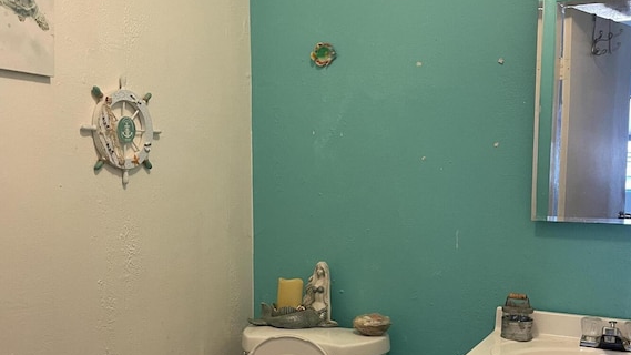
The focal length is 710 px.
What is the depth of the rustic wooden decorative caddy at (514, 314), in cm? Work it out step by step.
Edges: (516, 293), (516, 341)
Physical size ≈ 13.2 cm
Size in pixels = 341 - 293 = 48 px
Depth = focal length × physical size / size in pixels = 710 × 13.2 / 48 = 195.2 cm
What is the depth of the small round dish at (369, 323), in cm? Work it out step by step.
Edges: (352, 325), (390, 324)
Physical size ≈ 11.1 cm
Size in pixels = √((390 - 352)² + (325 - 324)²) = 38 px
Depth = focal length × physical size / size in pixels = 710 × 11.1 / 38 = 207.4 cm
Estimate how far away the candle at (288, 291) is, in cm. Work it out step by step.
Edges: (287, 278), (287, 308)
Physical size ≈ 9.4 cm
Size in pixels = 308 - 278 = 30 px
Depth = focal length × physical size / size in pixels = 710 × 9.4 / 30 = 222.5 cm
